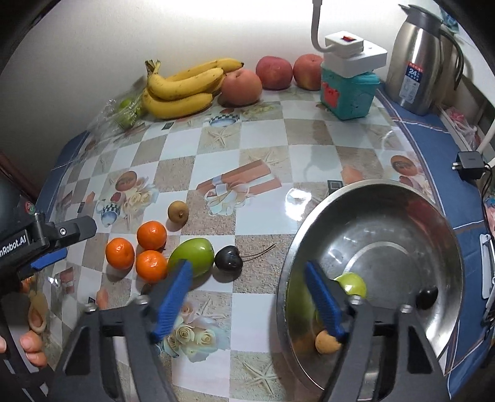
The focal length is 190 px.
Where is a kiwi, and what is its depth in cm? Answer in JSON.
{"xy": [178, 211], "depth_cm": 20.6}
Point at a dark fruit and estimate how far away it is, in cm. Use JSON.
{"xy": [227, 258], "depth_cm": 17.6}
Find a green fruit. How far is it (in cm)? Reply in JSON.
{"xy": [196, 250], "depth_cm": 17.0}
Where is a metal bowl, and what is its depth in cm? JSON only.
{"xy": [379, 231], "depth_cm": 17.8}
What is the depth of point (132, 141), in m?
0.325
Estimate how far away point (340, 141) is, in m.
0.238
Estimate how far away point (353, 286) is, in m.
0.131
